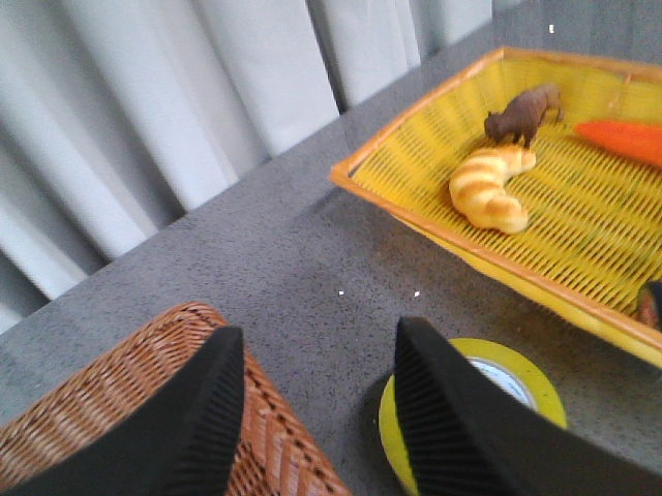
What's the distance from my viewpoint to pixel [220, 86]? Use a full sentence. The distance between the camera and pixel [220, 86] comes out to 57.5 cm.
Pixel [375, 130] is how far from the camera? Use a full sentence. In camera coordinates, pixel [375, 130] has a depth of 64.6 cm.
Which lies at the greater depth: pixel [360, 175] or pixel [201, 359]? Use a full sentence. From the camera's viewpoint, the farther of pixel [360, 175] and pixel [201, 359] is pixel [360, 175].
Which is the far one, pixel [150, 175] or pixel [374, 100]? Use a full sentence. Between pixel [374, 100] and pixel [150, 175], the one that lies farther from the camera is pixel [374, 100].
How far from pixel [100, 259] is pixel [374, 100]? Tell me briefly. Straight-line distance, pixel [374, 100] to pixel [100, 259]: 41.1 cm.
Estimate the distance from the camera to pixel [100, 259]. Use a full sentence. Seen from the camera, pixel [100, 259] lies at a depth of 61.5 cm.
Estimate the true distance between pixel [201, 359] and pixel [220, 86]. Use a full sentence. Pixel [201, 359] and pixel [220, 86] are 52.3 cm apart.
